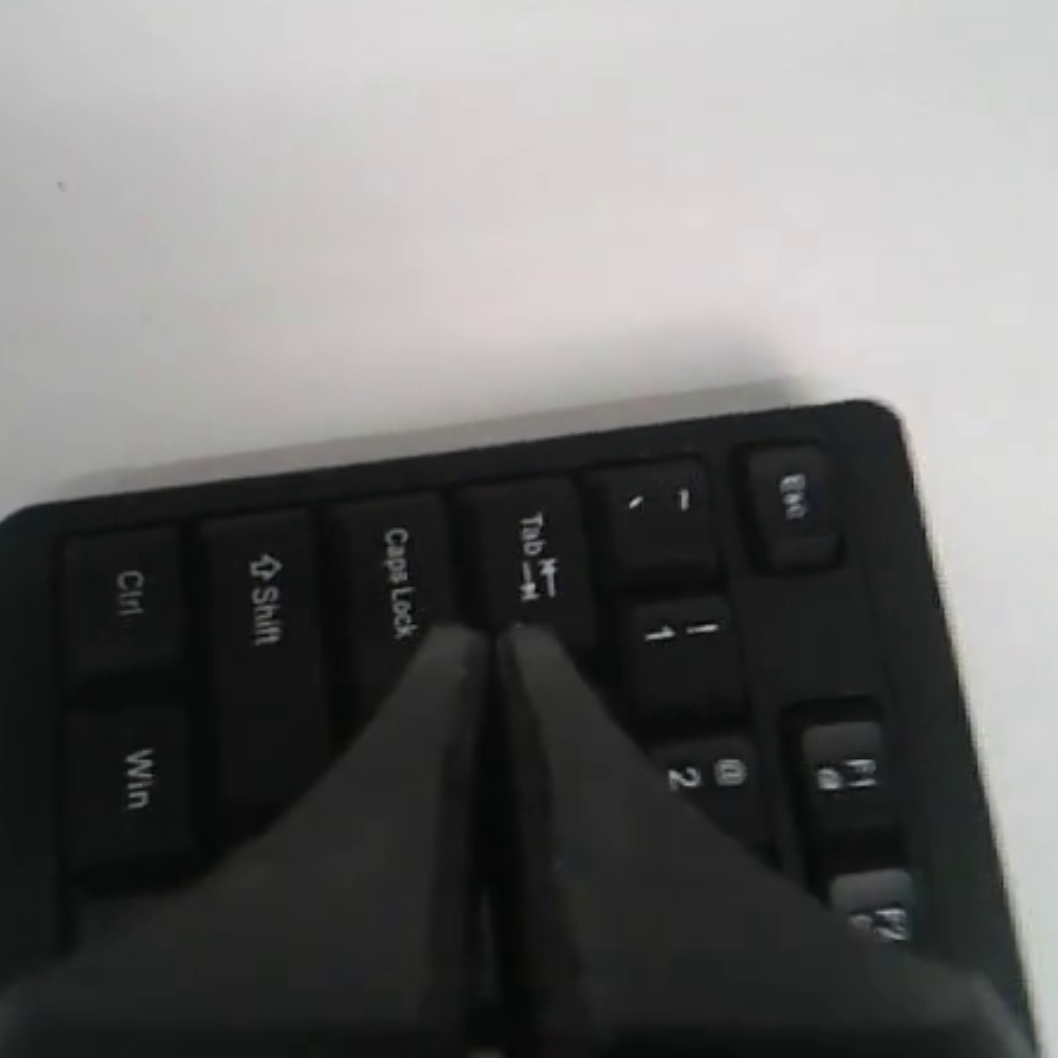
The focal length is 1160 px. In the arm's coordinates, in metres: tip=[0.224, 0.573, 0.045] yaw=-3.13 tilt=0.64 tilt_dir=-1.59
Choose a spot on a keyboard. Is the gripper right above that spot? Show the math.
Keyboard: pixel (176, 654)
Spot straight below the gripper: (467, 778)
Error right in the picture ≈ -0.041 m
Error up in the picture ≈ 0.016 m
Picture right, in the arm's axes = (cos(yaw), sin(yaw)) = (cos(-3.13), sin(-3.13)) = (-1.000, -0.012)
Picture up, in the arm's axes = (-sin(yaw), cos(yaw)) = (0.012, -1.000)
Move = error right * picture right + error up * picture up = -0.041 * (-1.000, -0.012) + 0.016 * (0.012, -1.000) = (0.041, -0.016) m
Target = tip + move = (0.224, 0.573) + (0.041, -0.016) = (0.265, 0.557) m
Length of the move = sqrt(0.041^2 + (-0.016)^2) = 0.044 m
Lined up (within 0.02 m)? 0.044 >= 0.02, so no
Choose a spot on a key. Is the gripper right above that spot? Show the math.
Key: pixel (259, 559)
Spot straight below the gripper: (467, 778)
Error right in the picture ≈ -0.031 m
Error up in the picture ≈ 0.029 m
Picture right, in the arm's axes = (cos(yaw), sin(yaw)) = (cos(-3.13), sin(-3.13)) = (-1.000, -0.012)
Picture up, in the arm's axes = (-sin(yaw), cos(yaw)) = (0.012, -1.000)
Move = error right * picture right + error up * picture up = -0.031 * (-1.000, -0.012) + 0.029 * (0.012, -1.000) = (0.031, -0.029) m
Target = tip + move = (0.224, 0.573) + (0.031, -0.029) = (0.255, 0.544) m
Length of the move = sqrt(0.031^2 + (-0.029)^2) = 0.042 m
Lined up (within 0.02 m)? 0.042 >= 0.02, so no
